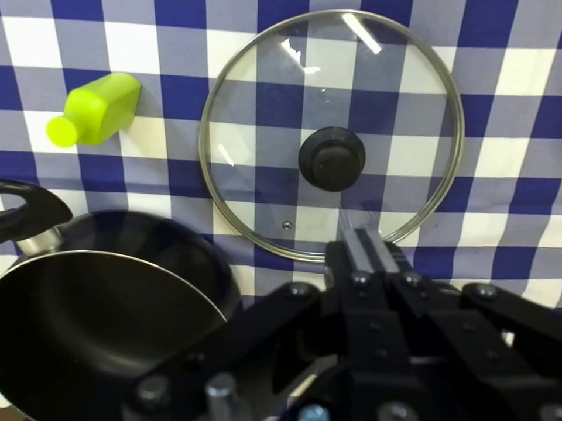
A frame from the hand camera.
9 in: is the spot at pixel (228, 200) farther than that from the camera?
yes
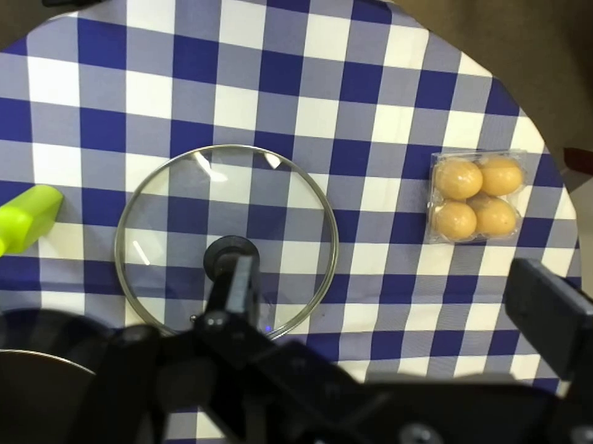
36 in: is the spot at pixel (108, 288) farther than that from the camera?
no
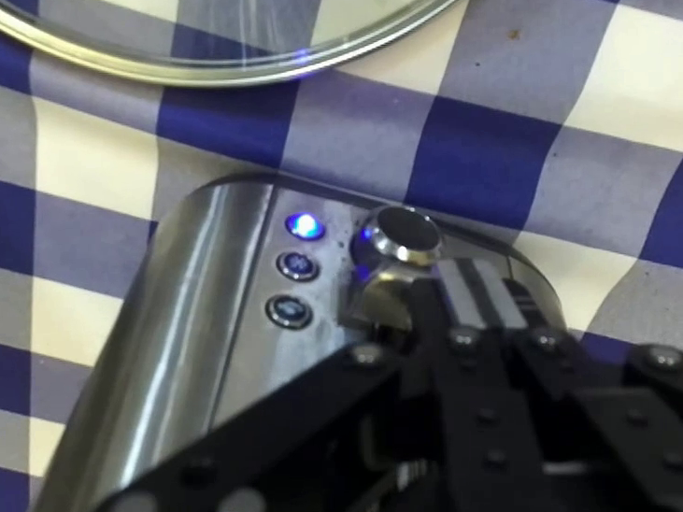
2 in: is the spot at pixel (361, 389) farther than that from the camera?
yes
